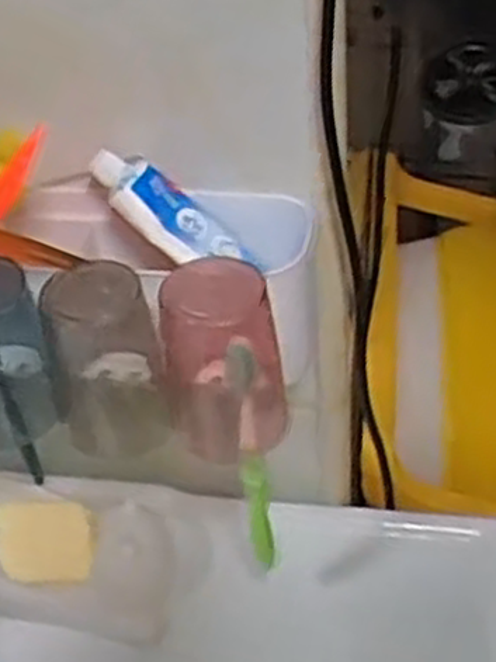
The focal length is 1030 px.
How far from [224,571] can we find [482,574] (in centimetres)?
17.0

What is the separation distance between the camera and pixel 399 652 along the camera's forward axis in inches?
27.34

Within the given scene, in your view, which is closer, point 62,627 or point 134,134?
point 134,134

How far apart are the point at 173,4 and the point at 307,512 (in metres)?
0.37

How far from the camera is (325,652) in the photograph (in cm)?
69.5

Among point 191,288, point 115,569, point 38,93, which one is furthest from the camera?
point 115,569

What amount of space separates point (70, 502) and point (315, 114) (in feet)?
1.07

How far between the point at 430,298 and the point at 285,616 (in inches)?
19.39

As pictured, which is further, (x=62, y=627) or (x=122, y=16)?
(x=62, y=627)

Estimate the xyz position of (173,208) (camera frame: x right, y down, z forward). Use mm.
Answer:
(-42, -70, 580)

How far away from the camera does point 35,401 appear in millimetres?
621

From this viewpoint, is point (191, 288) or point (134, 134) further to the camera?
point (134, 134)

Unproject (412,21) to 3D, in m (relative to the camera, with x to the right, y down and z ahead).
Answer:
(0.104, -0.195, 0.635)

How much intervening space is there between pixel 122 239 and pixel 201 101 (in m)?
0.10

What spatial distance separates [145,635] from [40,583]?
0.252 feet

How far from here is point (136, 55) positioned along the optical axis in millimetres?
554

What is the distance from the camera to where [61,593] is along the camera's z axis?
66.8cm

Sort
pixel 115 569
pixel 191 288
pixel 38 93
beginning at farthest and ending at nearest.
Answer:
pixel 115 569 → pixel 38 93 → pixel 191 288

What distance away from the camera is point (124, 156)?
576 mm

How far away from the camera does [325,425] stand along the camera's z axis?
0.70 meters

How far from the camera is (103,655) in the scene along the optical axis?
678mm

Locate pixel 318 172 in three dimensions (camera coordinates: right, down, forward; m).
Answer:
(0.039, -0.088, 0.563)

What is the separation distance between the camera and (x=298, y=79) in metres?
0.54
